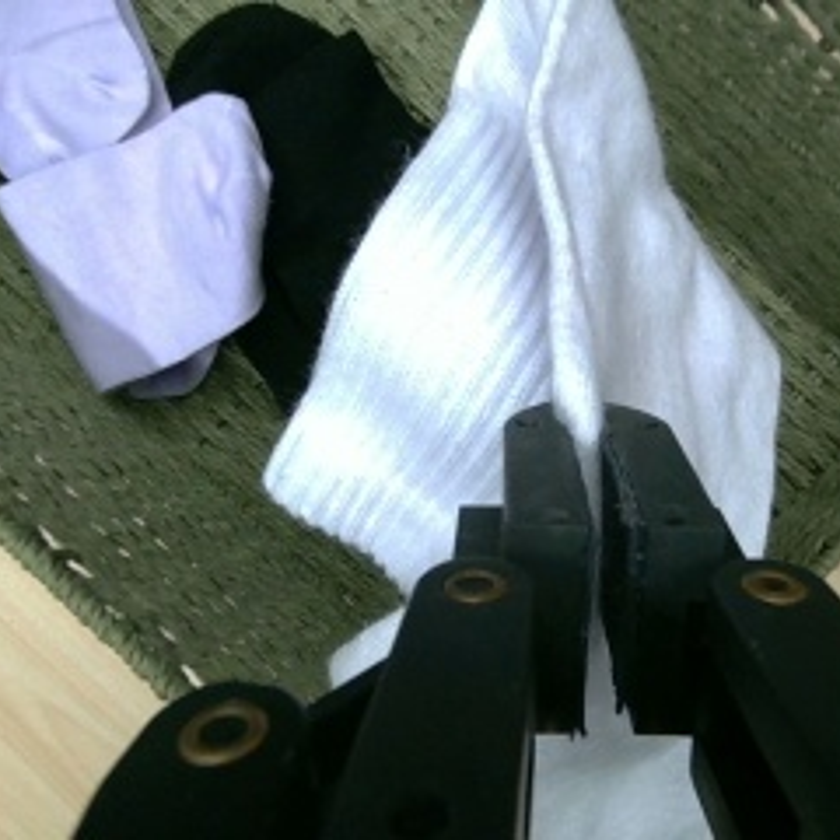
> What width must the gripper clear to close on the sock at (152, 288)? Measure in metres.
0.081 m
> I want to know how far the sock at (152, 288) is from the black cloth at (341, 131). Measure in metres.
0.088 m
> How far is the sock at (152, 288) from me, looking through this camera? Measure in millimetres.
266 mm
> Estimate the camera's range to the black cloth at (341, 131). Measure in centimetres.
27.9 cm
